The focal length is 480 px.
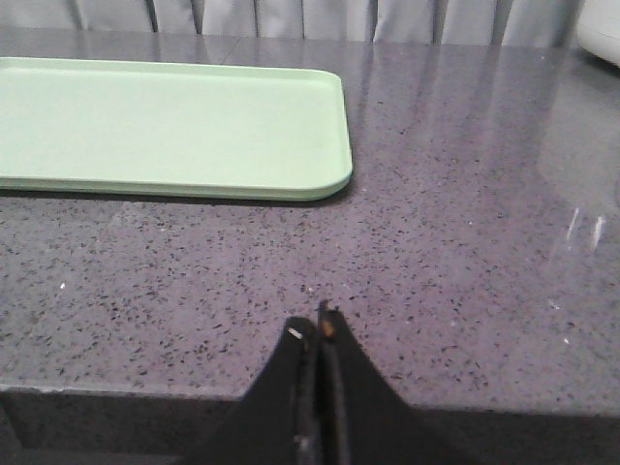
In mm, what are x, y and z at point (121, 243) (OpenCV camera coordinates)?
(-98, 12, 253)

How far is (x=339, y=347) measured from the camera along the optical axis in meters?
0.094

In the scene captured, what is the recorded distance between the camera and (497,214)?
0.291m

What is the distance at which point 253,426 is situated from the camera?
2.75 inches

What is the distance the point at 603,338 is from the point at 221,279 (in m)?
0.171

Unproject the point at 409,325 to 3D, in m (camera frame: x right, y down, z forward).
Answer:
(0.045, 0.045, 0.208)

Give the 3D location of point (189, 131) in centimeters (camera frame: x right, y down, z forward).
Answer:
(-9.4, -7.2, 38.1)

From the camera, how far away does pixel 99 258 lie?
24.2cm

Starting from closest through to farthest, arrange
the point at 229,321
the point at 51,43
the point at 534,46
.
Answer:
the point at 229,321, the point at 51,43, the point at 534,46

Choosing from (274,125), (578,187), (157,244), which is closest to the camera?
(157,244)

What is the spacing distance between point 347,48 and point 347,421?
652mm

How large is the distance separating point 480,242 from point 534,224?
0.043 metres

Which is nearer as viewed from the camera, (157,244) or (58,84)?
(157,244)

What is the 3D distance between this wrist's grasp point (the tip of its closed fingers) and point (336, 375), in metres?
0.032

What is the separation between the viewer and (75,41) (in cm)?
64.7

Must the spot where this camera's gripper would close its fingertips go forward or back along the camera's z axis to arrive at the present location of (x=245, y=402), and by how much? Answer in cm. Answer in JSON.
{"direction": "back", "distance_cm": 3.9}

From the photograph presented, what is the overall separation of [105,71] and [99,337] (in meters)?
0.388

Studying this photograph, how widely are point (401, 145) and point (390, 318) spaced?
0.198 meters

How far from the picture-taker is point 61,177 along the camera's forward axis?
28.2 centimetres

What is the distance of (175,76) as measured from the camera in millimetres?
502

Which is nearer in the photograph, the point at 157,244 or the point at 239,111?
the point at 157,244

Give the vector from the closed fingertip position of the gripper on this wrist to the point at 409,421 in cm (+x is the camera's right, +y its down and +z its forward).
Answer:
(1.2, -0.3, -4.6)

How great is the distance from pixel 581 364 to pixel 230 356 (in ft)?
0.461

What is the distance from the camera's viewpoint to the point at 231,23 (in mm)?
707

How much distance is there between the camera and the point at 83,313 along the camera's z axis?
0.684ft

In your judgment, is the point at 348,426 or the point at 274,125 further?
the point at 274,125

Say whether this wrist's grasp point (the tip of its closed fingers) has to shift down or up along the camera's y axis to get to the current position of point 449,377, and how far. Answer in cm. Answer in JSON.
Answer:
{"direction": "down", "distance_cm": 2.8}
